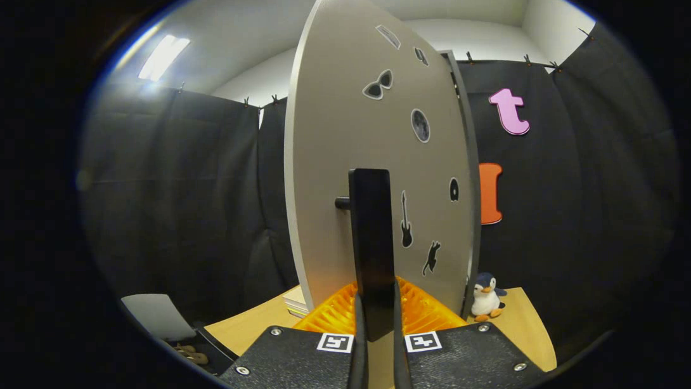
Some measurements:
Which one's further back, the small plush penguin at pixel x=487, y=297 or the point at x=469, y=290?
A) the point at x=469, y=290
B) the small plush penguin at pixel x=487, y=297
B) the small plush penguin at pixel x=487, y=297
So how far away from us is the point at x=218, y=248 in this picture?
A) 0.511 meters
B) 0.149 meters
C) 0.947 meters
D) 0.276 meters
C) 0.947 meters
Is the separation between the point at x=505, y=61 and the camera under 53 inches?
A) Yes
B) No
A) Yes
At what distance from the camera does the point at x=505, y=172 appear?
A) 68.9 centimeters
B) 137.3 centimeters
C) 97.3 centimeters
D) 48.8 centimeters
A) 68.9 centimeters
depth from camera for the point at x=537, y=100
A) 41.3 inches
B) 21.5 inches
B) 21.5 inches
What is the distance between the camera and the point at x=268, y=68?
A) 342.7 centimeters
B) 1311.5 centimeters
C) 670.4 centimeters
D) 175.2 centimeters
D) 175.2 centimeters
